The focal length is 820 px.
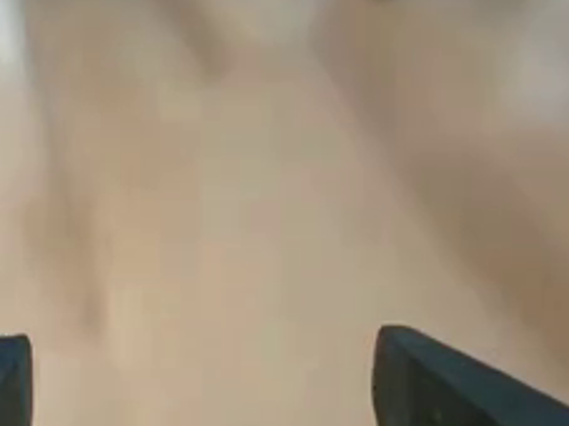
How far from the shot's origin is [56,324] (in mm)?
261

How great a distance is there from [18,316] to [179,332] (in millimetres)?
57

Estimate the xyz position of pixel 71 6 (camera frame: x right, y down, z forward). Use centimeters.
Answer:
(-12.4, -12.1, 46.1)

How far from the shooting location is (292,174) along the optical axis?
313mm

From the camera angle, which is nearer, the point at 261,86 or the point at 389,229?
the point at 389,229

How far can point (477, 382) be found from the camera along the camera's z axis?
0.301ft

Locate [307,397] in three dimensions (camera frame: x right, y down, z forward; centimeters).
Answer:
(0.5, 5.1, 23.1)

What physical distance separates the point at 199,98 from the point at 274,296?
0.13 metres

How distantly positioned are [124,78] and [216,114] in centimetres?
6.2

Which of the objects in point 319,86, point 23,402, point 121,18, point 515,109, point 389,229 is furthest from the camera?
point 121,18

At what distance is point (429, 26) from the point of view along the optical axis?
1.286ft

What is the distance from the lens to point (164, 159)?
0.33 meters

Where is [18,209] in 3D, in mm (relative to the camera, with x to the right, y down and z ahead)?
(-106, -2, 311)

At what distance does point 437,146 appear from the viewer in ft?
1.04

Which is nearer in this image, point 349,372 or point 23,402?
point 23,402

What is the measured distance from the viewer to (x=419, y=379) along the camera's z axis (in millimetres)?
96

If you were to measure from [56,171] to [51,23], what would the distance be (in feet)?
0.50

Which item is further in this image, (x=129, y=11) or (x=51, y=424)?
(x=129, y=11)

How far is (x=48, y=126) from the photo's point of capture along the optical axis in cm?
36.0

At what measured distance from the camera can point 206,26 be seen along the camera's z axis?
418 millimetres

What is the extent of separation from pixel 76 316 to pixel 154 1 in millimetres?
244

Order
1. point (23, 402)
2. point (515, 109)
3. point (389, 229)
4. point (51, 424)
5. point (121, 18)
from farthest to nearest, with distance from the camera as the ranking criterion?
point (121, 18)
point (515, 109)
point (389, 229)
point (51, 424)
point (23, 402)
